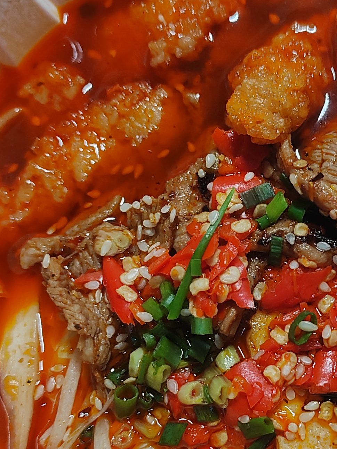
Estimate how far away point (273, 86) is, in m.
0.169
